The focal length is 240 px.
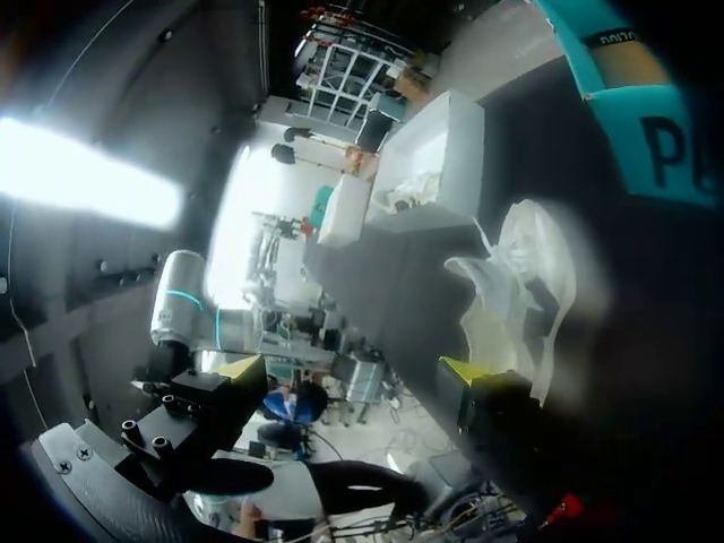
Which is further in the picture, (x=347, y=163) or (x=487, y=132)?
(x=347, y=163)

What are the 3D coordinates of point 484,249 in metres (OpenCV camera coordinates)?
(0.223, -0.040, 0.365)

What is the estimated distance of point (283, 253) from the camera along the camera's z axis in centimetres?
403.7

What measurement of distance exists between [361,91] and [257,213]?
3018 millimetres

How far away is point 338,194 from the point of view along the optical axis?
1105 millimetres

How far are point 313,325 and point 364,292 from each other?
2.919 metres

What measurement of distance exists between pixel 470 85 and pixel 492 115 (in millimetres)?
1969

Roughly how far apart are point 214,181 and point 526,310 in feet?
16.120

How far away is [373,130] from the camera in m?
1.445

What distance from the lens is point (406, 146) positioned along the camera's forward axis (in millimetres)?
684

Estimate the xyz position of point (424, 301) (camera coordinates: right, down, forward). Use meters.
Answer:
(0.154, 0.063, 0.509)

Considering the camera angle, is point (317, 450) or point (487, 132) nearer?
point (487, 132)

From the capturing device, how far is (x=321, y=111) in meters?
4.039

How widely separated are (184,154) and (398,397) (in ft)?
14.199

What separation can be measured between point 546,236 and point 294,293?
13.616 feet

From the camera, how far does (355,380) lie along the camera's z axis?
1923 mm

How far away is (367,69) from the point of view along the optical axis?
2822 millimetres

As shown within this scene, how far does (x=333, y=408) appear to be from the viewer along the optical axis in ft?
10.362

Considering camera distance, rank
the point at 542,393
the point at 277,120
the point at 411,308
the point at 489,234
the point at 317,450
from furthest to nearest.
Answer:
1. the point at 277,120
2. the point at 317,450
3. the point at 411,308
4. the point at 489,234
5. the point at 542,393

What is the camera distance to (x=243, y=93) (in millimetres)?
3233

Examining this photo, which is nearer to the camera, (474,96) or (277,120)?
(474,96)

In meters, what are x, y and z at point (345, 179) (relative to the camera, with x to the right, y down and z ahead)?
(-0.045, -0.453, 1.095)

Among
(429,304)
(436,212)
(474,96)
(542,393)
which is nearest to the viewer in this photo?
(542,393)
